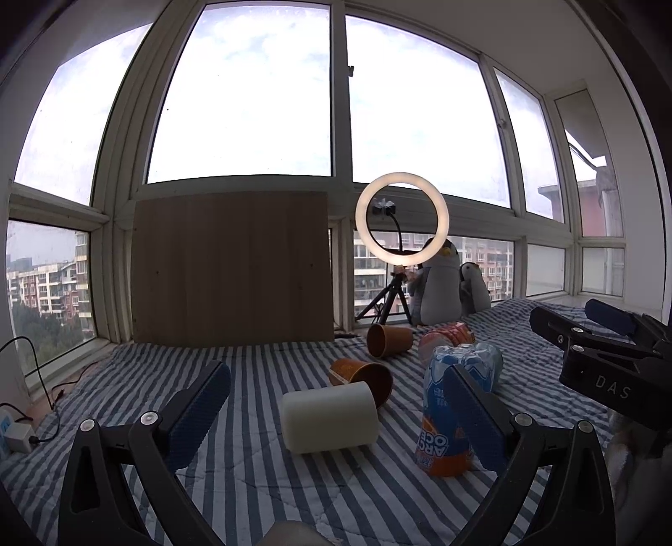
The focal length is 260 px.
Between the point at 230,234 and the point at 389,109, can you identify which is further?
the point at 389,109

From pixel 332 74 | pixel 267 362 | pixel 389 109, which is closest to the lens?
pixel 267 362

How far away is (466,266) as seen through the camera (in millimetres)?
861

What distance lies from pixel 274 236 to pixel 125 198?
0.49 metres

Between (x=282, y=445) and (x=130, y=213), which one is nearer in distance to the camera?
(x=282, y=445)

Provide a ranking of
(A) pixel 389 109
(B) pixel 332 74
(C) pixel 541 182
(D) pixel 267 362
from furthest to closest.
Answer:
(C) pixel 541 182 → (A) pixel 389 109 → (B) pixel 332 74 → (D) pixel 267 362

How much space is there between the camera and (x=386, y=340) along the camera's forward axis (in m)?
0.50

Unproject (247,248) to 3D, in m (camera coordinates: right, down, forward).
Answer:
(-0.225, -0.095, 0.620)

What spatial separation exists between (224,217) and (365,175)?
0.46m

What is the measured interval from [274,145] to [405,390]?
0.73 m

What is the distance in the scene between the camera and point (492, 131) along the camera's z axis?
0.97 metres

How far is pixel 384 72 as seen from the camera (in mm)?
765

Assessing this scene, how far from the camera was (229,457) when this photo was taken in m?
0.22

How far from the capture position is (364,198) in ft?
2.21

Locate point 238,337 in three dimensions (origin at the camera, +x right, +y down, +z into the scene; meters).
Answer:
(-0.245, 0.127, 0.604)

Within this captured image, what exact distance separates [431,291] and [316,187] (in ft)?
1.56

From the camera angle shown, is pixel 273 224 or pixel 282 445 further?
pixel 273 224

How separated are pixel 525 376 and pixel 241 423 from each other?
1.543 feet

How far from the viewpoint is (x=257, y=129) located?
666 mm

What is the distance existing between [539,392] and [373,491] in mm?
316

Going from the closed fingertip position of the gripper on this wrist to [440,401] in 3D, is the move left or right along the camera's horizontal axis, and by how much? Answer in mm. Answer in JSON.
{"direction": "right", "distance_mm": 89}

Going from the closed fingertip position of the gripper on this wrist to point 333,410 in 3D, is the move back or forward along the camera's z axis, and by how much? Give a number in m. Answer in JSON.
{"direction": "forward", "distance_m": 0.108}

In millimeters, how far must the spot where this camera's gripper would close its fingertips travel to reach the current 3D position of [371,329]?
436

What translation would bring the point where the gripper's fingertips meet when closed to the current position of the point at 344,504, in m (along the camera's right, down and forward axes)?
(0.006, 0.156, 0.036)

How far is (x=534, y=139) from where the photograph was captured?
3.429 feet

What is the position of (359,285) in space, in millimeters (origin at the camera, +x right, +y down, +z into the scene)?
(71, -2, 816)

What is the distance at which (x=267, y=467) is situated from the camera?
21.2 cm
